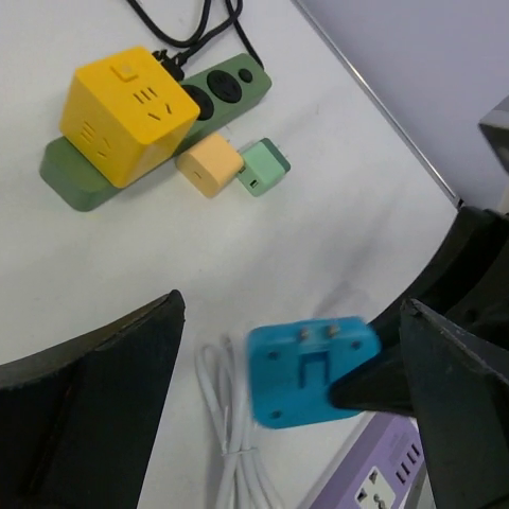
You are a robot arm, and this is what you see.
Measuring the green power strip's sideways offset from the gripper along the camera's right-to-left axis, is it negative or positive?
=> positive
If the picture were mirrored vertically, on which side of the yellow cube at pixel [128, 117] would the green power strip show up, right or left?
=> right
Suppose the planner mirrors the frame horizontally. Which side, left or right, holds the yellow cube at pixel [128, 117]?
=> right
